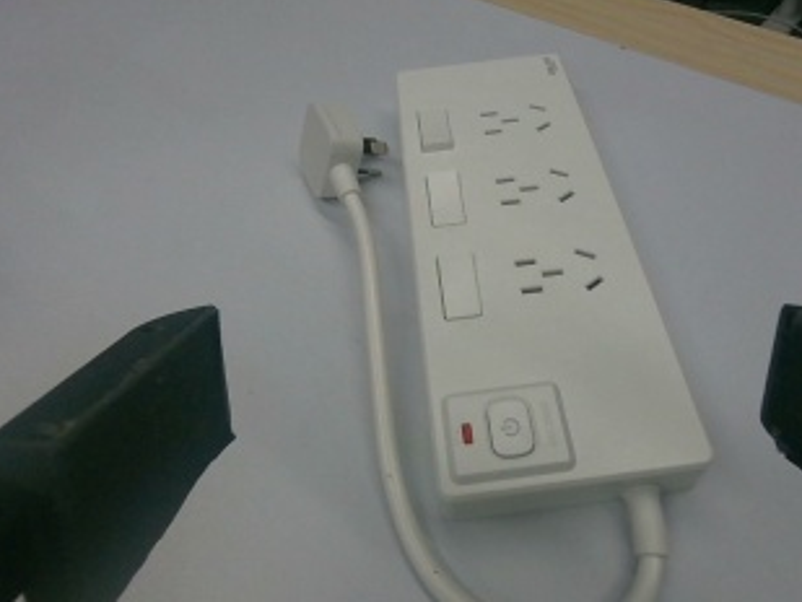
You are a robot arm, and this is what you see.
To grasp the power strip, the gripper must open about 82 millimeters.
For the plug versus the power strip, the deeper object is the plug.
